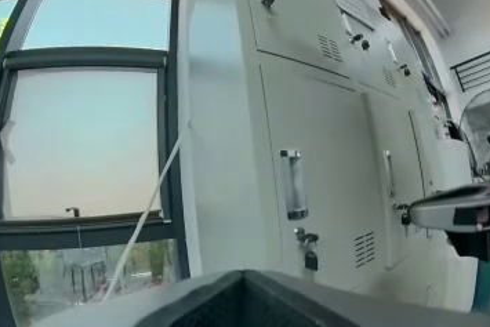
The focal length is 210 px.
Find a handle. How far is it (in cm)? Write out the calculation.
Position in the image: (291, 162)
Edge pixels: (289, 150), (298, 218)
Size in pixels = sqrt((298 - 289)^2 + (218 - 150)^2) = 69 px
True size ≈ 10.6 cm
Depth = focal length * true size / size in pixels = 210 * 10.6 / 69 = 32.3 cm
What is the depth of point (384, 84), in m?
0.51
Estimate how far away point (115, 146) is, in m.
0.84
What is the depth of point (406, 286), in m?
0.43
